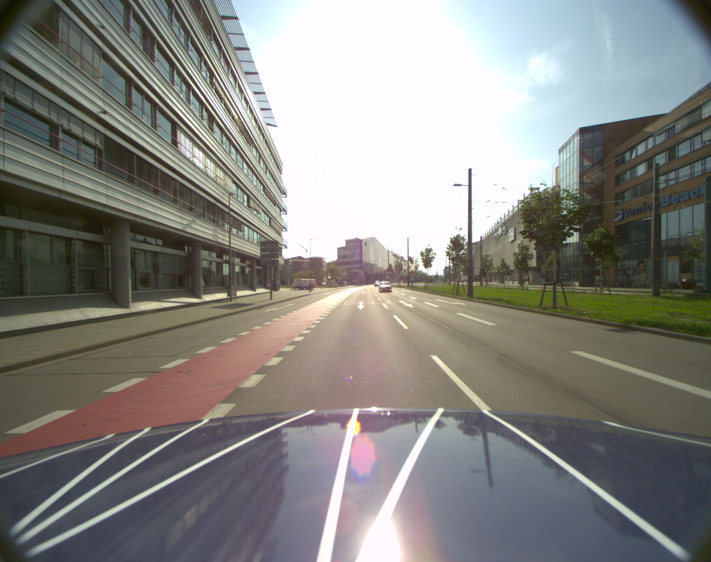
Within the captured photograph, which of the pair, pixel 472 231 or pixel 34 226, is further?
pixel 472 231

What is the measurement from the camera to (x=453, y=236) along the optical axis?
73.0 feet

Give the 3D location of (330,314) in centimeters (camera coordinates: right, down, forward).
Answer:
(-135, 161, 1304)

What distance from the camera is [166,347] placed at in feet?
23.4

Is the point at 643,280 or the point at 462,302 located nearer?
the point at 462,302

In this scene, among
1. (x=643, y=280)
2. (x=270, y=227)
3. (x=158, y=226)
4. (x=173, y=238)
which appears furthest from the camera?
(x=643, y=280)

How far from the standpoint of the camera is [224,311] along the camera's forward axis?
579 inches

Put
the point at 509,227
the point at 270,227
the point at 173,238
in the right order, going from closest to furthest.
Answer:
the point at 173,238 → the point at 270,227 → the point at 509,227

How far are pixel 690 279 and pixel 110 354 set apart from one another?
53.8 meters

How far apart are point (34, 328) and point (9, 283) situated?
1.72 m

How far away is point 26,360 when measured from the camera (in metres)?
5.61

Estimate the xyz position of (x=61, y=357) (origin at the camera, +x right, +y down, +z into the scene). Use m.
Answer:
(-6.95, 1.73, 5.88)

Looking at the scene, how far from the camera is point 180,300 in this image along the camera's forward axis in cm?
1511

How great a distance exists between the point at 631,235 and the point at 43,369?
65322mm

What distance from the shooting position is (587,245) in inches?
875

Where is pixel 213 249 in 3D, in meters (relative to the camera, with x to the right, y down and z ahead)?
(-11.89, -2.81, 20.70)

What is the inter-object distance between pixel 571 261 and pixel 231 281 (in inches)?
2382

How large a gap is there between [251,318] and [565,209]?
14783mm

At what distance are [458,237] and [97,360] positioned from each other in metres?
23.0

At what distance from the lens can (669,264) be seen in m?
33.5

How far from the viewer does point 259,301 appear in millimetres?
20612

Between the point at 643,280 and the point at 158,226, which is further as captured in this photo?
the point at 643,280

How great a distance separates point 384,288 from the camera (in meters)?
33.5
